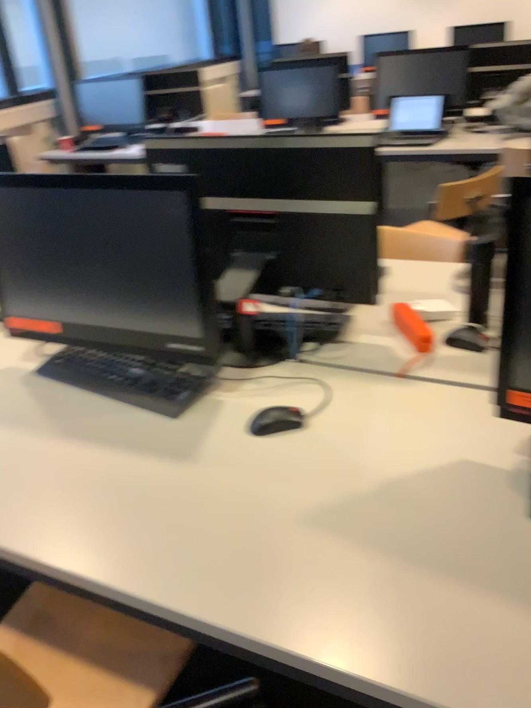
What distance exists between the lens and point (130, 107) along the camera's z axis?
4.92 metres

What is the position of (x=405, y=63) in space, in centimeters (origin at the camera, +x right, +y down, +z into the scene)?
(86, -179, 390)

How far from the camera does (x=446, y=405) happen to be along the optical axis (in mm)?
1266

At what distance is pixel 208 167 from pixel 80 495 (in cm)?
78

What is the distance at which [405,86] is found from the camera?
390 cm

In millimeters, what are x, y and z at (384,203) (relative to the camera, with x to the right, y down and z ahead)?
(255, -323, 1364)

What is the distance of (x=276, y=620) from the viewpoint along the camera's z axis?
0.84 meters

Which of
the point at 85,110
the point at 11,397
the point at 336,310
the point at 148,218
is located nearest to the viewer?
the point at 148,218

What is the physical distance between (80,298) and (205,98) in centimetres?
398

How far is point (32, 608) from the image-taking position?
1.29m

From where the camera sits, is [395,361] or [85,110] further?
[85,110]

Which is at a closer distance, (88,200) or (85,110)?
(88,200)

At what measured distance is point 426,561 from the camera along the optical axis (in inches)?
35.8

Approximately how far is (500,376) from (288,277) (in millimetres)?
522

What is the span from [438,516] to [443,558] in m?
0.09

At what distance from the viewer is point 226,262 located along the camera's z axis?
59.0 inches

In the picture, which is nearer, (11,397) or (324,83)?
(11,397)

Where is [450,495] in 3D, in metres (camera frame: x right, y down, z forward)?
(0.29, 0.23, 1.02)

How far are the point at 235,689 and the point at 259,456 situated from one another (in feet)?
2.25

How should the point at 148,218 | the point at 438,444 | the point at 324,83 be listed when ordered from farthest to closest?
the point at 324,83 > the point at 148,218 > the point at 438,444

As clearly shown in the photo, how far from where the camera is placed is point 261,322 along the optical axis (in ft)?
4.81

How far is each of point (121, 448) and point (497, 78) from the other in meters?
3.72

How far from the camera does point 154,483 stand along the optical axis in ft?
3.68
